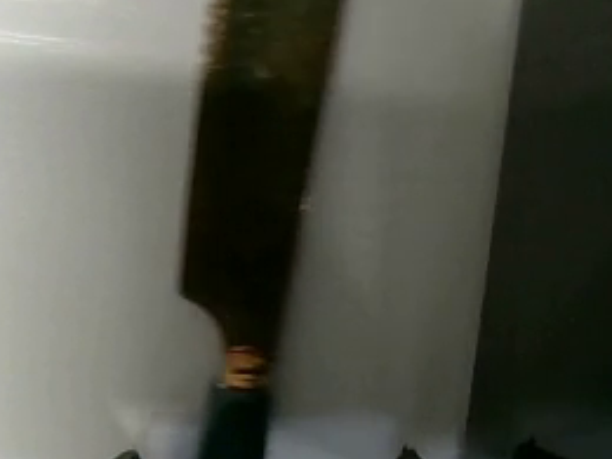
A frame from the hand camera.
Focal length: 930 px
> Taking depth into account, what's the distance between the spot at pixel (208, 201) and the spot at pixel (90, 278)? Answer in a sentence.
The Euclidean distance from the spot at pixel (208, 201) to the spot at pixel (90, 278) measures 0.021 metres.
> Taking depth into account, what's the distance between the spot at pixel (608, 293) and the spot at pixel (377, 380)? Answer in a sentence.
The Euclidean distance from the spot at pixel (608, 293) to the spot at pixel (377, 380) measures 0.037 metres.
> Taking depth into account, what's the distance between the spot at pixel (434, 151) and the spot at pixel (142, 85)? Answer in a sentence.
The Euclidean distance from the spot at pixel (434, 151) to the spot at pixel (142, 85) measures 0.039 metres.
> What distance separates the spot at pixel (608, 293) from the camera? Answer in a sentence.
Relative to the camera, the spot at pixel (608, 293) sits at a depth of 0.130 metres.
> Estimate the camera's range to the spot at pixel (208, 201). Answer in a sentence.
The depth at the spot at pixel (208, 201) is 0.128 metres.
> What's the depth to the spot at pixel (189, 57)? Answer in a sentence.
From the look of it, the spot at pixel (189, 57) is 0.120 metres from the camera.
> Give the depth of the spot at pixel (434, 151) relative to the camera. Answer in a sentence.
The spot at pixel (434, 151) has a depth from the camera of 0.127 metres.
